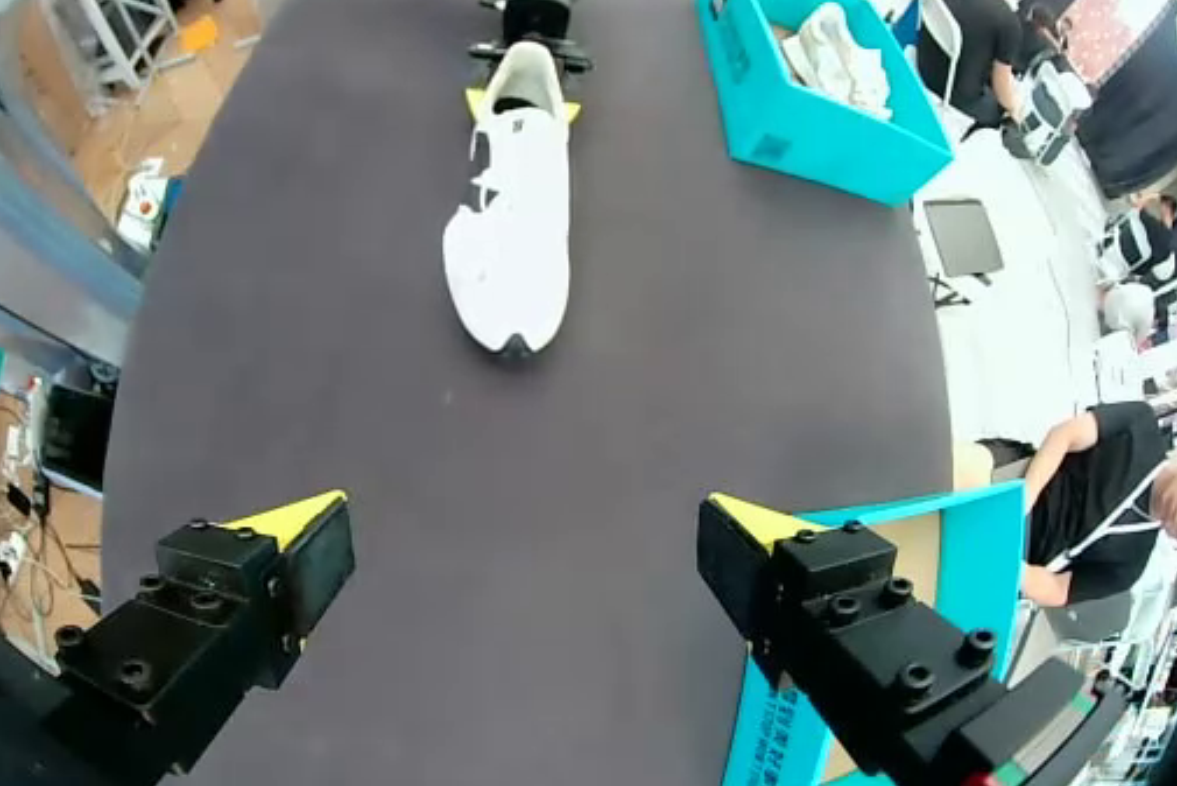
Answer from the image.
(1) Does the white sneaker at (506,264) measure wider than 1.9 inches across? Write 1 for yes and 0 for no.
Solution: 1
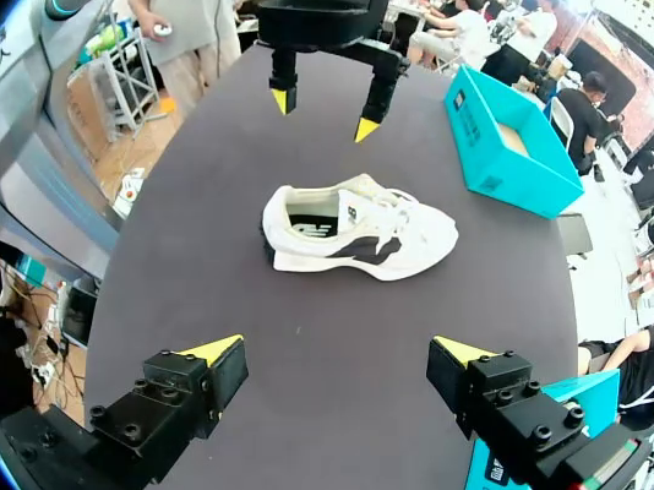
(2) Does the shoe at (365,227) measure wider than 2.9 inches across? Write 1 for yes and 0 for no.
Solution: 1
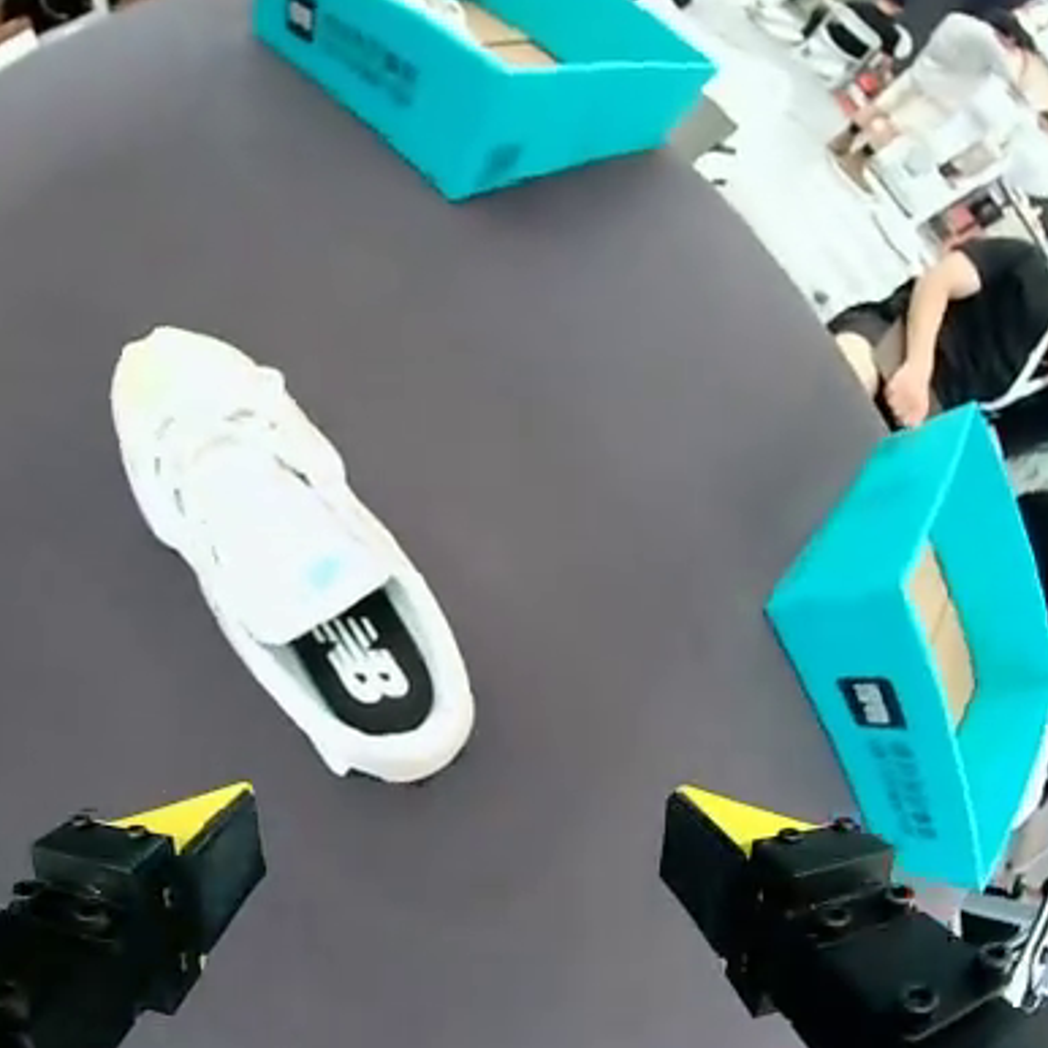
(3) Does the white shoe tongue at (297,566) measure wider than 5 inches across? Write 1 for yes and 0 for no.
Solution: 0
